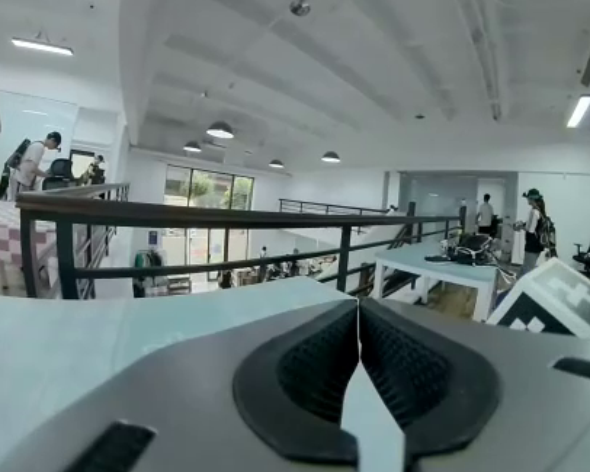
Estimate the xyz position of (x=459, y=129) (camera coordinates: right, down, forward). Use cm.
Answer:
(375.1, -242.5, 371.4)

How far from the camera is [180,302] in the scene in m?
0.662

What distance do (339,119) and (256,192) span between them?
10.671 feet

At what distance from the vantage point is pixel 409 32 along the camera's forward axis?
1.964 meters

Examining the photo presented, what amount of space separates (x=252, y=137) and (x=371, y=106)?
3.936m

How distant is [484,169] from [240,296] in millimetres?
5300

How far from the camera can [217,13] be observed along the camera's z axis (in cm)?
226.3

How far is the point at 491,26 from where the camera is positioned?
43.18 inches

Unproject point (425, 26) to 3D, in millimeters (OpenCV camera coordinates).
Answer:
(1566, -2798, 1742)

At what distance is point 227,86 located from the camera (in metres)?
4.264

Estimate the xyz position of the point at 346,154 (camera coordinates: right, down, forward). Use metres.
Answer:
(1.411, -2.327, 5.847)

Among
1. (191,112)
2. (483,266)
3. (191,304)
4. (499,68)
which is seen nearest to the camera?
(191,304)

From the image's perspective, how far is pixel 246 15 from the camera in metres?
2.251

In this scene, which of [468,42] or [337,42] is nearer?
[468,42]

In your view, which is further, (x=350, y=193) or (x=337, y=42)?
(x=350, y=193)

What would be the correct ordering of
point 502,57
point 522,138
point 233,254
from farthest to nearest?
point 233,254 > point 522,138 > point 502,57

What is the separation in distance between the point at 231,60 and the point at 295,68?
123.8 cm

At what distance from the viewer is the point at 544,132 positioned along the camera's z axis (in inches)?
92.59

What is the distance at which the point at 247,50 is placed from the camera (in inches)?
120.71

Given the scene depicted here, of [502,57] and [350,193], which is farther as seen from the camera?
[350,193]

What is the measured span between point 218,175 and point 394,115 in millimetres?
5249

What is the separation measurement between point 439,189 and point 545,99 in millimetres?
3162

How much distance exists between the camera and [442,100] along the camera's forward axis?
3382 mm
